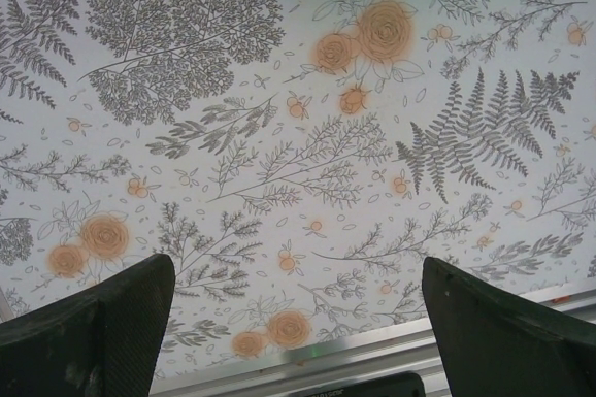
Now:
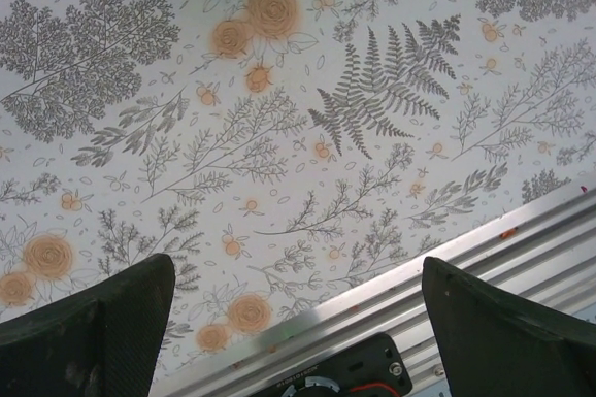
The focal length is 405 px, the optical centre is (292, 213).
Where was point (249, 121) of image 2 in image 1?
[333, 141]
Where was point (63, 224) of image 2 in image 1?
[125, 208]
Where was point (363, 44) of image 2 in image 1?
[469, 85]
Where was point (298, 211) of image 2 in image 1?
[361, 241]
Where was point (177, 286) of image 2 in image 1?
[224, 289]
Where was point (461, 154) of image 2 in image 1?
[539, 215]
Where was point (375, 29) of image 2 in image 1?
[486, 71]
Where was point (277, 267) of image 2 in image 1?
[327, 291]
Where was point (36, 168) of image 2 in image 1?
[110, 148]
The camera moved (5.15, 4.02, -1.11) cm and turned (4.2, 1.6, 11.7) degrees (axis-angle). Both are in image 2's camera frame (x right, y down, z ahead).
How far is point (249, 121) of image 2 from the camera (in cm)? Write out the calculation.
In image 1: (333, 141)
Lens distortion: small
Corrected for the turn = (333, 141) rotated by (-4.2, -1.6, -11.7) degrees = (309, 166)
Shift in x = 309 - 249 = 60 px
Pixels from centre = 309 - 292 = 17 px
Depth = (focal length × move right - pixels from centre × move ahead) / shift = (405 × 5.15 - 17 × (-1.11)) / 60 = (2085.75 - (-18.87)) / 60 = 2104.62 / 60 = 35.1 cm
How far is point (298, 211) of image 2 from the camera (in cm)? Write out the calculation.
In image 1: (361, 241)
Lens distortion: small
Corrected for the turn = (361, 241) rotated by (-4.2, -1.6, -11.7) degrees = (357, 257)
Shift in x = 357 - 298 = 59 px
Pixels from centre = 357 - 292 = 65 px
Depth = (focal length × move right - pixels from centre × move ahead) / shift = (405 × 5.15 - 65 × (-1.11)) / 59 = (2085.75 - (-72.15)) / 59 = 2157.9 / 59 = 36.6 cm
